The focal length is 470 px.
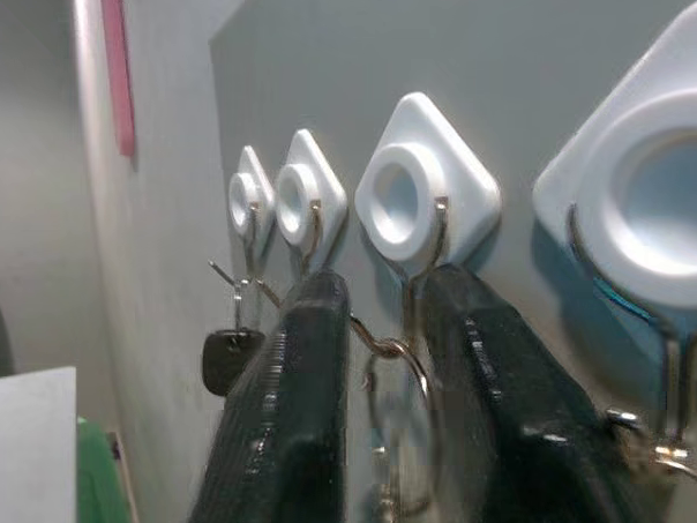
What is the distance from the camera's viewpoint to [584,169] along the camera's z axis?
7.7cm

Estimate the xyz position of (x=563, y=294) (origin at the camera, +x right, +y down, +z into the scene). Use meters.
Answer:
(0.039, 0.006, 0.086)

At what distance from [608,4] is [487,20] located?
26mm

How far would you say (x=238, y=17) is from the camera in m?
0.219

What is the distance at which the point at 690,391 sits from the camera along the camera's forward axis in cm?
6.9

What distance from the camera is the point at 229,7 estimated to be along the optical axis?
0.231 meters

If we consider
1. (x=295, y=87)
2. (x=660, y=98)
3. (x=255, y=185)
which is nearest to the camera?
(x=660, y=98)

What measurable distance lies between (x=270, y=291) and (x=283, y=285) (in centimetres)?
1.6

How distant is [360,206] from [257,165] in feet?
0.308

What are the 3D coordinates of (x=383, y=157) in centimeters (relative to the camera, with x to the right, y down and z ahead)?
(0.9, -2.7, 12.1)

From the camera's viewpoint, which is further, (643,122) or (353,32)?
(353,32)

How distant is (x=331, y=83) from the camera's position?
0.499 ft

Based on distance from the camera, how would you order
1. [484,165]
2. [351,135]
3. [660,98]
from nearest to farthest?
[660,98]
[484,165]
[351,135]

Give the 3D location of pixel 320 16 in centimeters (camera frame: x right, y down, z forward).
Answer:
(-0.9, -8.0, 15.3)

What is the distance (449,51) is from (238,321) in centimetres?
19.7

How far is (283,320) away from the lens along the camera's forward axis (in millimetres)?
80

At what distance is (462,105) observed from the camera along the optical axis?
10.4 cm

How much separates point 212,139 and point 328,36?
153 millimetres

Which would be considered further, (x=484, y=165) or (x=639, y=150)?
(x=484, y=165)

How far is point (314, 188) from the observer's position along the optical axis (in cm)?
15.9

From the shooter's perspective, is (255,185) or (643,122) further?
(255,185)

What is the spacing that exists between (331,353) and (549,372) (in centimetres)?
3.4

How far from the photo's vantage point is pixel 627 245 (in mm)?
70
